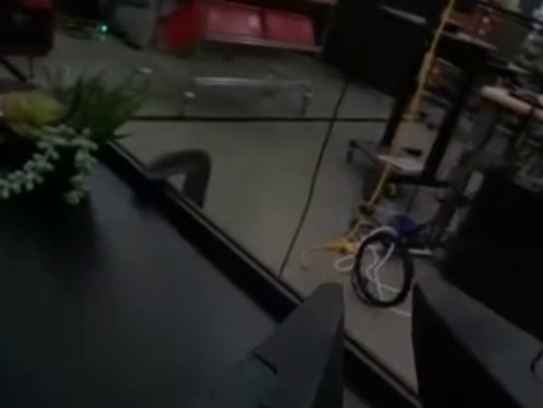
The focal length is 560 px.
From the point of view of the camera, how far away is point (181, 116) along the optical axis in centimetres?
331.5

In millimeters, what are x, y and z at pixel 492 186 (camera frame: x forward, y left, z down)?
(2320, -945, -73)

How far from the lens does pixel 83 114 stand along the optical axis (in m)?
0.582

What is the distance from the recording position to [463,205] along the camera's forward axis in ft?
8.954

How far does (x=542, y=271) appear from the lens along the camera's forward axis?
2.230 metres

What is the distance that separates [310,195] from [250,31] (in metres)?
1.305

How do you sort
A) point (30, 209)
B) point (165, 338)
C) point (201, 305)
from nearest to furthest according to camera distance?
point (165, 338) → point (201, 305) → point (30, 209)

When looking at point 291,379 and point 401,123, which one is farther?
point 401,123

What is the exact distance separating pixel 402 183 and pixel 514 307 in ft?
3.261

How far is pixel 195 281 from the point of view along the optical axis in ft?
1.736

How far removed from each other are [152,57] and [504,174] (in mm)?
2357

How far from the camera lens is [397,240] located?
7.623ft

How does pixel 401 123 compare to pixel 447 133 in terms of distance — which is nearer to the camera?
pixel 447 133

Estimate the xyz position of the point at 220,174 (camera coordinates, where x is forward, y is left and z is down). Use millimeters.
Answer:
(2736, 239, -141)

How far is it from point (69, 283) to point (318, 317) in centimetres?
43.0

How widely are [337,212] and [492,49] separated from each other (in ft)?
3.970

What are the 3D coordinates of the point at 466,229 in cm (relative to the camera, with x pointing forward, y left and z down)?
(240.7, -86.3, 11.4)

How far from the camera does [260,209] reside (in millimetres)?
2543

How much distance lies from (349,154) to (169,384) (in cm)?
323.7

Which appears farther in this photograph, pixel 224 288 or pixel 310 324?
pixel 224 288

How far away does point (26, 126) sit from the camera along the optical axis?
0.567 metres

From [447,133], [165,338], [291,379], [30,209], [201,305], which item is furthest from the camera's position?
[447,133]

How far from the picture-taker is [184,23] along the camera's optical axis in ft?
11.053
